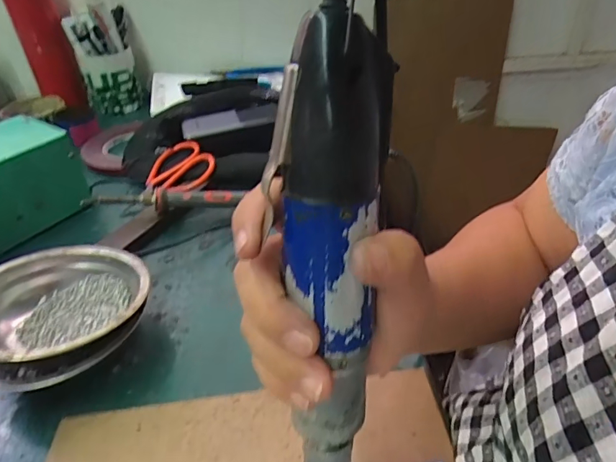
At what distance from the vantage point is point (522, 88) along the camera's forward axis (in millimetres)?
790

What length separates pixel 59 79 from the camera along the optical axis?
2.324 feet

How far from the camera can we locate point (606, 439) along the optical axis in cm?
16.7

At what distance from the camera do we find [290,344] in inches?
7.30

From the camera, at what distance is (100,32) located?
64.9cm

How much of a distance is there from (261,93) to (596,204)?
20.01 inches

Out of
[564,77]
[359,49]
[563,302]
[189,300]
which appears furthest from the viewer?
[564,77]

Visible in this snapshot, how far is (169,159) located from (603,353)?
20.16 inches

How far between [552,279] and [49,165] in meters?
0.48

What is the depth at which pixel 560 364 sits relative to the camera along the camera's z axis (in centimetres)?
19.1

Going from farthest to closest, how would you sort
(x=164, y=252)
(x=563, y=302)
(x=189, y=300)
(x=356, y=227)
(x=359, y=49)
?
(x=164, y=252) → (x=189, y=300) → (x=563, y=302) → (x=356, y=227) → (x=359, y=49)

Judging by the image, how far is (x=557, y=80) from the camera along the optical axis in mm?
786

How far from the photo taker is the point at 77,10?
687mm

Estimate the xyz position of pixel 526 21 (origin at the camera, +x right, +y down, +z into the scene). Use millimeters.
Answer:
(368, -353, 709)

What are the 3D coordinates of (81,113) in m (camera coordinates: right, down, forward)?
(-0.311, -0.164, 0.630)

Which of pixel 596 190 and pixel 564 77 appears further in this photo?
pixel 564 77

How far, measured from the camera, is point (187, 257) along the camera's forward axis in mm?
468

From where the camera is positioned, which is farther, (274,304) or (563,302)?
(563,302)

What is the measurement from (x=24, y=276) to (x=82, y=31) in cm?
43.8

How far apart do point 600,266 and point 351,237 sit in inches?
4.75

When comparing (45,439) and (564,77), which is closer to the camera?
(45,439)

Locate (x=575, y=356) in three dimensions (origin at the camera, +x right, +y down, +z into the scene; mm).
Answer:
(113, 53, 186)

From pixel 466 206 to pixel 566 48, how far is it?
337 millimetres
